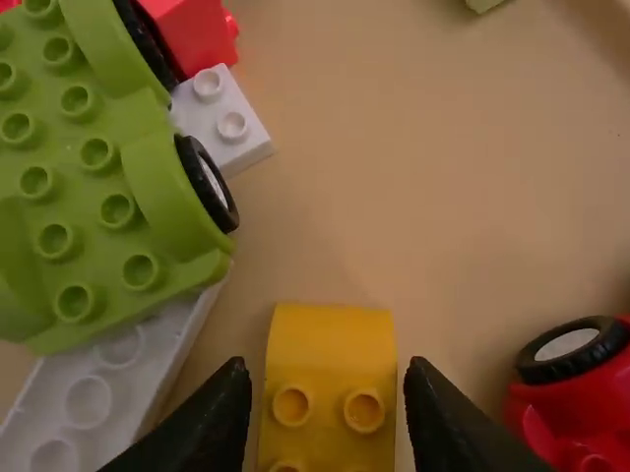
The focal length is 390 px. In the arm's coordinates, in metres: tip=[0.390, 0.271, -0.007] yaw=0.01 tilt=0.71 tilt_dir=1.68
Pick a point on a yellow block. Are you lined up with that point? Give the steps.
Yellow block: at (332, 339)
Going straight down, the gripper lands at: (325, 379)
Error right in the image ≈ 0.003 m
Error up in the image ≈ 0.010 m
Image right, in the arm's axes = (cos(yaw), sin(yaw)) = (cos(0.01), sin(0.01)) = (1.000, 0.010)
Image up, in the arm's axes = (-sin(yaw), cos(yaw)) = (-0.010, 1.000)
Move = error right · image right + error up · image up = 0.003 · (1.000, 0.010) + 0.010 · (-0.010, 1.000) = (0.003, 0.010) m
Target = tip + move = (0.390, 0.271) + (0.003, 0.010) = (0.393, 0.281) m
Length of the move = √(0.003² + 0.010²) = 0.010 m
Lined up (within 0.02 m)? 0.010 < 0.02, so yes
